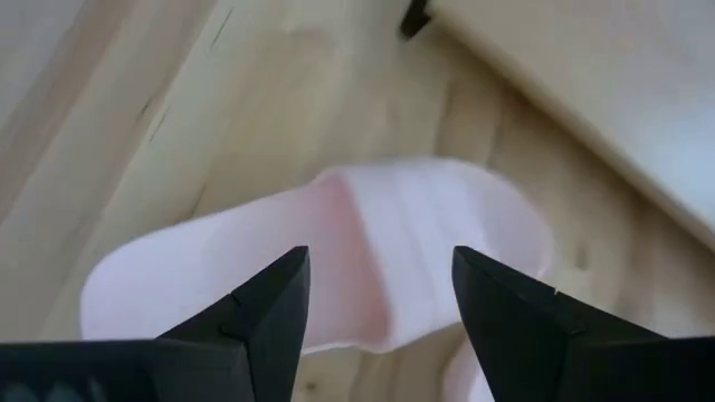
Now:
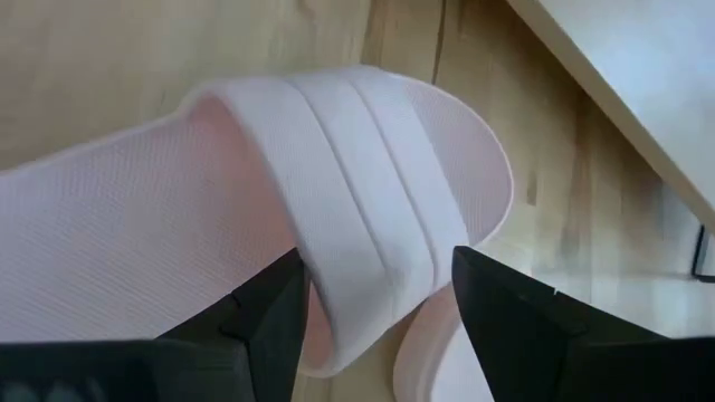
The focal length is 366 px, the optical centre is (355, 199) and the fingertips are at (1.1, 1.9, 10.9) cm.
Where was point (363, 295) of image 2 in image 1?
[419, 300]
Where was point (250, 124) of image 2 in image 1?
[356, 192]
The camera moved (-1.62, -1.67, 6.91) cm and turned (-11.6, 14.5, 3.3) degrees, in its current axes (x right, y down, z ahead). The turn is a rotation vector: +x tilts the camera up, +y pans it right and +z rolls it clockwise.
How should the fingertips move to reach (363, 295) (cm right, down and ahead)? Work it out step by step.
In image 1: (419, 300)
Lens distortion: small
Without the rotation = (419, 300) rotated by (11.6, -14.5, -3.3) degrees = (328, 221)
Shift in y = 221 - 295 = -74 px
Pixels from centre = 221 - 199 = 22 px
Depth = (focal length * move down - pixels from centre * move ahead) / shift = (366 * (-1.67) - 22 * 6.91) / (-74) = (-611.22 - 152.02) / (-74) = -763.24 / (-74) = 10.3 cm
Right of the camera = (x - centre x) * depth / focal length = (363 - 355) * 10.3 / 366 = 0.2 cm
Down from the camera = (y - centre y) * depth / focal length = (295 - 199) * 10.3 / 366 = 2.7 cm
Offset = (right, down, depth) - fingertips = (0.2, 2.7, 10.3) - (1.1, 1.9, 10.9) = (-0.9, 0.8, -0.6) cm
Is that point where the fingertips would close? yes
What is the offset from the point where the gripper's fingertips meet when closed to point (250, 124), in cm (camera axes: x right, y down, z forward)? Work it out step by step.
In image 1: (356, 192)
Lens distortion: small
Without the rotation = (356, 192) rotated by (11.6, -14.5, -3.3) degrees = (257, 117)
Shift in x = 257 - 250 = 7 px, too small to triangulate
Estimated depth ≈ 10.5 cm
Right of the camera = (x - centre x) * depth / focal length = (250 - 355) * 10.5 / 366 = -3.0 cm
Down from the camera = (y - centre y) * depth / focal length = (124 - 199) * 10.5 / 366 = -2.2 cm
Offset = (right, down, depth) - fingertips = (-3.0, -2.2, 10.5) - (1.1, 1.9, 10.9) = (-4.1, -4.1, -0.4) cm
Is that point where the fingertips would close? no
